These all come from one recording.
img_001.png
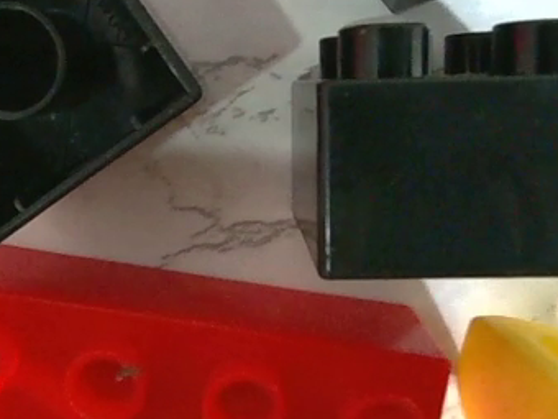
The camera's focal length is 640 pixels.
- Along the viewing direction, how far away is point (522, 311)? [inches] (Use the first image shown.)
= 3.9
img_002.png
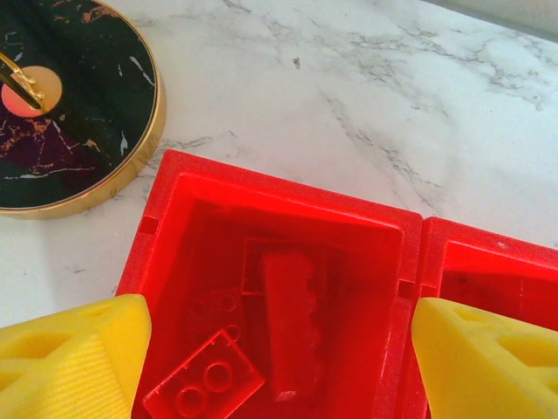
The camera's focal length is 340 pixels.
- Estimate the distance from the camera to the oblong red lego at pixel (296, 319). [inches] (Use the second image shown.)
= 7.3
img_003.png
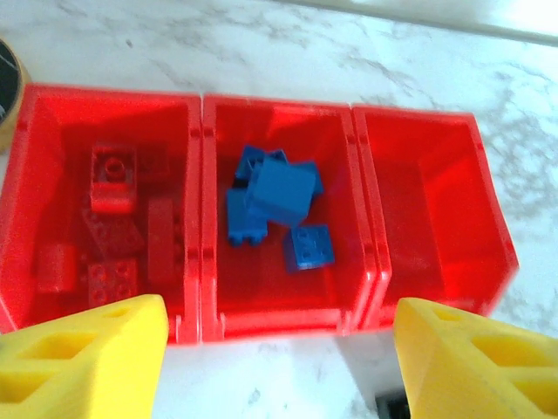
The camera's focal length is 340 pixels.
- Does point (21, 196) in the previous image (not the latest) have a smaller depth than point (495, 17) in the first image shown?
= no
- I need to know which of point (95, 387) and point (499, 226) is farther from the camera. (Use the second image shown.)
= point (499, 226)
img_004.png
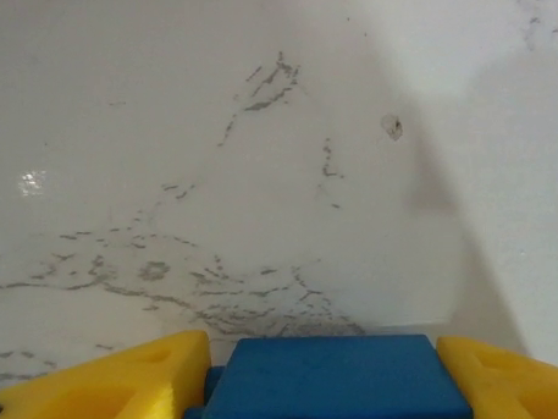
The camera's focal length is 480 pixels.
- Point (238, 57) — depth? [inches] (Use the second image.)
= 10.0
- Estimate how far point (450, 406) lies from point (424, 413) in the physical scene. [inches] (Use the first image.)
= 1.0
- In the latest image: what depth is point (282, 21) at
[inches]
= 3.8
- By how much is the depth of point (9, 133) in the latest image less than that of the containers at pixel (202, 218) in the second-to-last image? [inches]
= 5.1
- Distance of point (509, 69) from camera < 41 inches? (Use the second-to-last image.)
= yes
